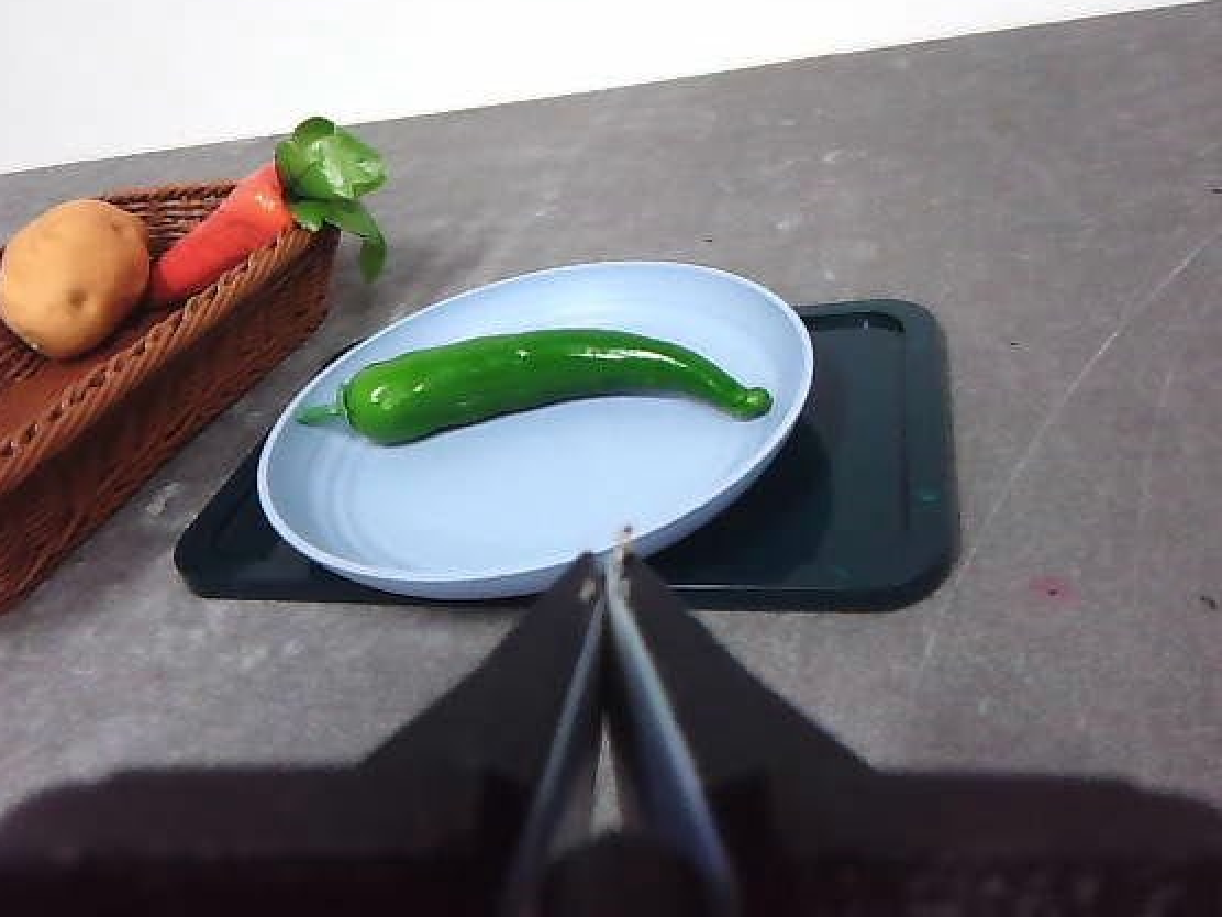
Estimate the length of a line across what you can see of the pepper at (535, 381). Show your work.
Real size ≈ 14.3 cm
Edges: (340, 396), (719, 368)
Apparent size = √((719 − 340)² + (396 − 368)²) = 380 px
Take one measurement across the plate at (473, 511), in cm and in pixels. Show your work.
Real size ≈ 18.8 cm
Edges: (269, 520), (807, 337)
Apparent size = √((807 − 269)² + (520 − 337)²) = 568 px
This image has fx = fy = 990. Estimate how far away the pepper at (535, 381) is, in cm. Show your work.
Depth = focal length × real size ÷ apparent size = 990 × 14.3 ÷ 380 = 37.3 cm
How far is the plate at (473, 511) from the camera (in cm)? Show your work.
Depth = focal length × real size ÷ apparent size = 990 × 18.8 ÷ 568 = 32.8 cm
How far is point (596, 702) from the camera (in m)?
0.114
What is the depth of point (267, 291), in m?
0.450
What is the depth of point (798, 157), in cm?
56.2
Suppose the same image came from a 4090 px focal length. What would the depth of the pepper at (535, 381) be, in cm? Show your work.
Depth = focal length × real size ÷ apparent size = 4090 × 14.3 ÷ 380 = 153.9 cm
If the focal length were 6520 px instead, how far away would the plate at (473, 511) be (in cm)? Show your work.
Depth = focal length × real size ÷ apparent size = 6520 × 18.8 ÷ 568 = 215.8 cm
